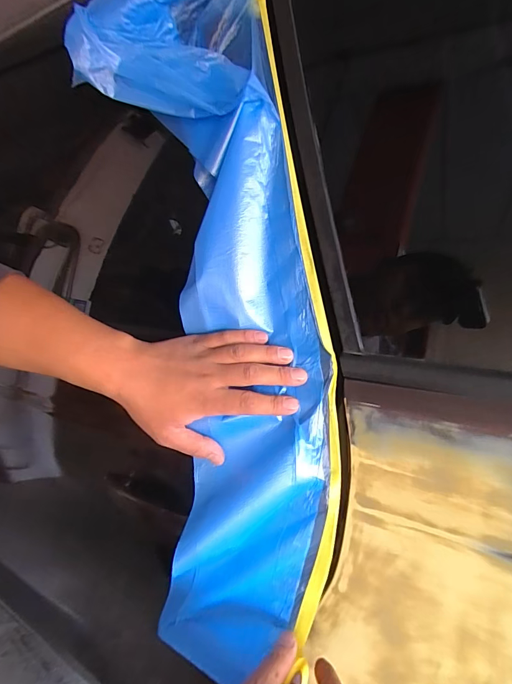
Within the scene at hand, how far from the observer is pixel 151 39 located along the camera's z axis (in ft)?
1.306

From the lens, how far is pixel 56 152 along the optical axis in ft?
3.847

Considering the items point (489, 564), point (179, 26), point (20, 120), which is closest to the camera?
point (489, 564)

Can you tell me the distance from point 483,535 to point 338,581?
0.482ft

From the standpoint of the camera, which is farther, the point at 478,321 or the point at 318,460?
the point at 478,321

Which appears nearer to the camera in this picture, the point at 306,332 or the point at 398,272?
the point at 306,332

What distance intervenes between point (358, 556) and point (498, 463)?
15.3 centimetres

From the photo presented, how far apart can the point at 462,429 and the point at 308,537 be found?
0.173 metres

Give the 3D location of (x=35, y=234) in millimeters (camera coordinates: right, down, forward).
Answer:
(-872, -428, 1462)

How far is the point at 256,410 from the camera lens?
34.8 centimetres

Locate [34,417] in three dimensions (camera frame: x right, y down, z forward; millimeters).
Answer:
(-601, 203, 1019)

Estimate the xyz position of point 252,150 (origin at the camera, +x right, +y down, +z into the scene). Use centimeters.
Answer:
(-0.3, -19.3, 36.4)

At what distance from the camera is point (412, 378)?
13.04 inches

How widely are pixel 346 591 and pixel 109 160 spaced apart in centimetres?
139.8

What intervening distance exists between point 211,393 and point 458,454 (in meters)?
0.222

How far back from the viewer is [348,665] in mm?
379

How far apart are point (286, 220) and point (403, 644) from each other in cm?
41.3

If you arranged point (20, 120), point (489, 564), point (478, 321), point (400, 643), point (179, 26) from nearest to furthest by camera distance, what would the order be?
1. point (489, 564)
2. point (400, 643)
3. point (179, 26)
4. point (478, 321)
5. point (20, 120)

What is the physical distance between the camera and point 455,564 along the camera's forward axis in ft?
1.006

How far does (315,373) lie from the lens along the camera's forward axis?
0.360 meters

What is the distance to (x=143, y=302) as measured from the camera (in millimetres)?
666

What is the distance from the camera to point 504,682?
303 millimetres
